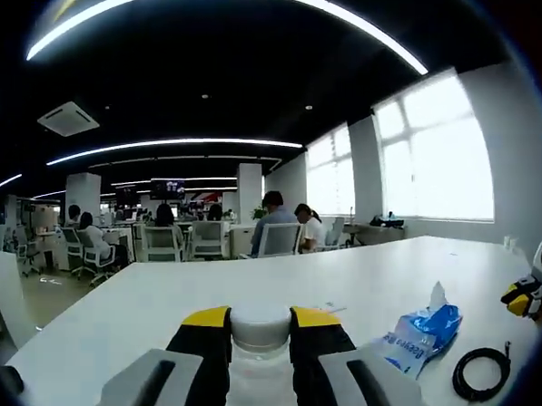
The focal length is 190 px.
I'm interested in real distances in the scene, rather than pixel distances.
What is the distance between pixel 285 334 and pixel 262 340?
1.2 centimetres

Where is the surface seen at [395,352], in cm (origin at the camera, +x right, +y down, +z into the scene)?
(19.9, 22.7, 18.1)

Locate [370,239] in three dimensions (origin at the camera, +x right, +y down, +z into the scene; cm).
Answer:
(138.7, 48.5, 237.1)

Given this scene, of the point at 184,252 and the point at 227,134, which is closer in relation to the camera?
the point at 184,252

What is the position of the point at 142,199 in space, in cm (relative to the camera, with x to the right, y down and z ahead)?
(-323.9, -14.0, 406.6)

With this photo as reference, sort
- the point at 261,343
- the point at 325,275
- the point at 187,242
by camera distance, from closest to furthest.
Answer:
the point at 261,343 → the point at 325,275 → the point at 187,242

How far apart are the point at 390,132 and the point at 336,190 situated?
5.754ft

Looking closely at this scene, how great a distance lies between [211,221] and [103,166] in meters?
4.54

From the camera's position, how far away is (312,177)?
4874 mm

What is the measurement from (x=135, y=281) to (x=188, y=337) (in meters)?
0.68

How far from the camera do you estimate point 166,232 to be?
233.9 centimetres

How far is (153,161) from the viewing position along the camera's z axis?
4.79 m

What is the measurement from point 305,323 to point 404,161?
2941mm

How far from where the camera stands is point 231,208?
5.23m

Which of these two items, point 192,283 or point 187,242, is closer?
point 192,283

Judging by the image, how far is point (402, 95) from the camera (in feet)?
6.76

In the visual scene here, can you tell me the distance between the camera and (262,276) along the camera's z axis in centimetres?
67.1

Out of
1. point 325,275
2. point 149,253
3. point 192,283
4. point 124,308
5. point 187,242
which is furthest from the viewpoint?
point 187,242

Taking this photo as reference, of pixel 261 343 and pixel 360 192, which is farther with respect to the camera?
pixel 360 192

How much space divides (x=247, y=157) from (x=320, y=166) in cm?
220.4

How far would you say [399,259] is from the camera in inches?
29.82

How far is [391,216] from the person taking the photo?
2.12 meters

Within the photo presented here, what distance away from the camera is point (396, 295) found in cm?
40.7
